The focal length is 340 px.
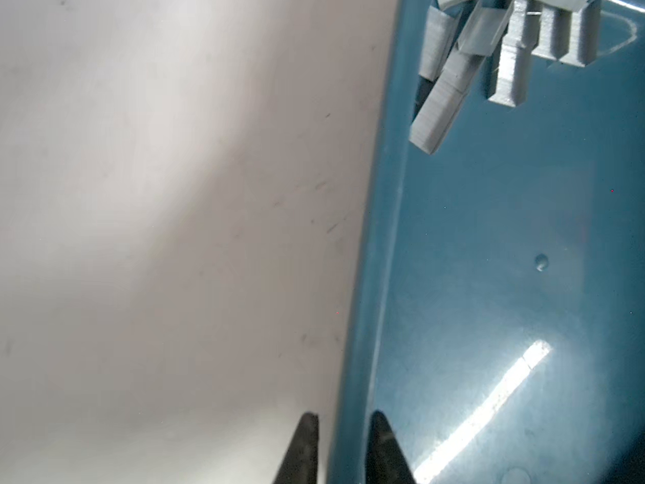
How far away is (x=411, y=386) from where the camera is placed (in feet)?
0.405

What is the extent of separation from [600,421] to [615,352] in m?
0.025

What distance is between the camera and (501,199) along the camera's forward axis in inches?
4.95

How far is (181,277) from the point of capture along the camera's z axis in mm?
121

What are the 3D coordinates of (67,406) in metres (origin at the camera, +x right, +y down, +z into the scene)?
(-0.082, 0.050, 0.118)

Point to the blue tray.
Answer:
(382,198)

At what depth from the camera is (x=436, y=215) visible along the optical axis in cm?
12.4

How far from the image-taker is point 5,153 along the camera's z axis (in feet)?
0.386

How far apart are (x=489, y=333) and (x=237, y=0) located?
145 millimetres

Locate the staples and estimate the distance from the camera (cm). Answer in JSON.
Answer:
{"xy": [519, 30], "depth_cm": 12.6}

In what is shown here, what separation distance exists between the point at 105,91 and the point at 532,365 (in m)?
0.177

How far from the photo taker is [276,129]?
123 mm

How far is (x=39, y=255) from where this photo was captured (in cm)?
11.8

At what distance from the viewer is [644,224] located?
0.421 ft

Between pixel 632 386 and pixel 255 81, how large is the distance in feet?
0.580

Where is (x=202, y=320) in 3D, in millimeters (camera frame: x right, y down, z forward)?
(-40, 25, 121)
